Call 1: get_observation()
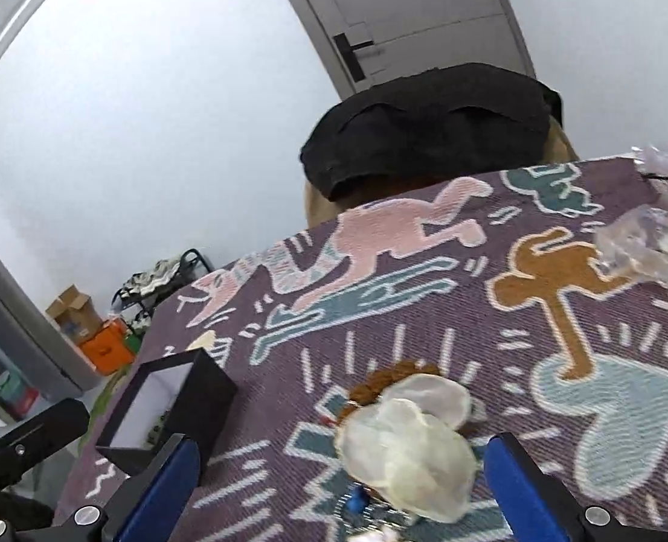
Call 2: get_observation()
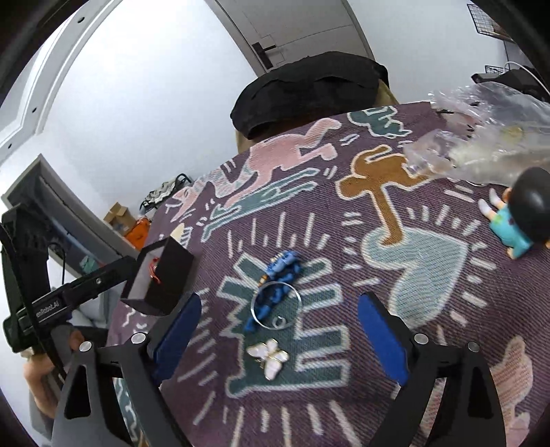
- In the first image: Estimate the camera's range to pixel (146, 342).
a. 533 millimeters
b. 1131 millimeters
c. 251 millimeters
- a
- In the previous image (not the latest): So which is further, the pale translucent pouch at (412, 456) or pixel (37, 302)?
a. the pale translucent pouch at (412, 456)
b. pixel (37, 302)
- b
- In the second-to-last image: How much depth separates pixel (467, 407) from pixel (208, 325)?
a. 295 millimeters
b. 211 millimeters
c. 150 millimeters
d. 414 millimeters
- a
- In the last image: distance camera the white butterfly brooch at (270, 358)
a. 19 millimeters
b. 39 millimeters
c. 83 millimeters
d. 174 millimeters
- d
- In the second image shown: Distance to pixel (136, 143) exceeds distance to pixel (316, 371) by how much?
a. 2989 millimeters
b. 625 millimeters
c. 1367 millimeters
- c
